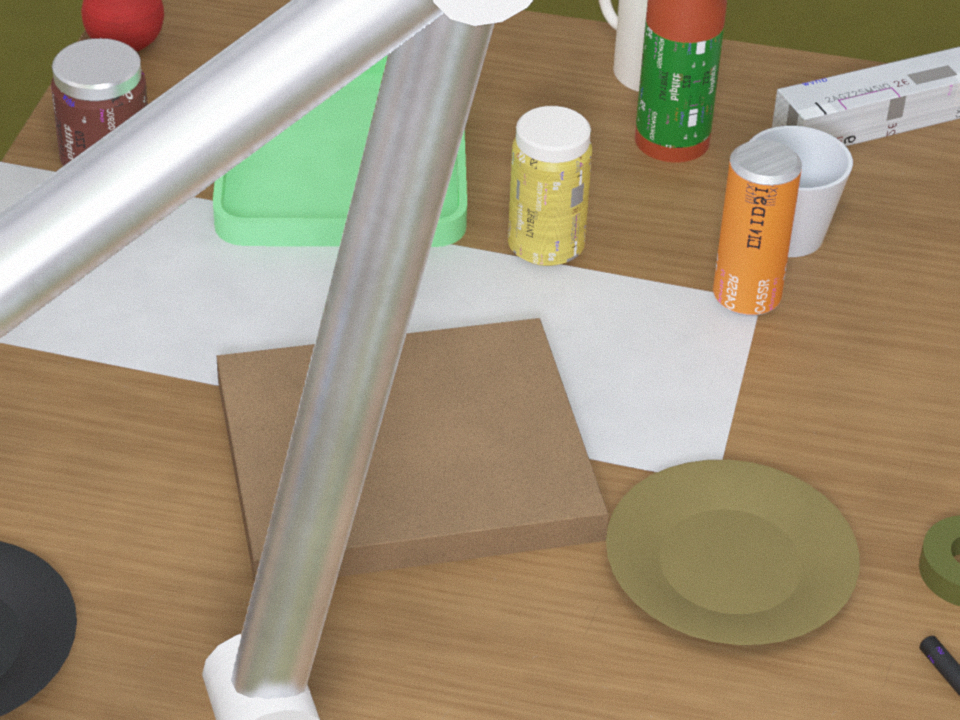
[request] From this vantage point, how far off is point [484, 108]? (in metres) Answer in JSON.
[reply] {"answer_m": 1.90}
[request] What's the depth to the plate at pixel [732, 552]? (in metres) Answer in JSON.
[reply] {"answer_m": 1.51}
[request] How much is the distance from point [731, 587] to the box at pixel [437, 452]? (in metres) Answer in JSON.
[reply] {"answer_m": 0.22}
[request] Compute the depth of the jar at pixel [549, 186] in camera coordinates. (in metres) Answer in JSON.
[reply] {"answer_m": 1.68}
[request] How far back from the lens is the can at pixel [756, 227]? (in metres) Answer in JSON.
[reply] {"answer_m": 1.64}
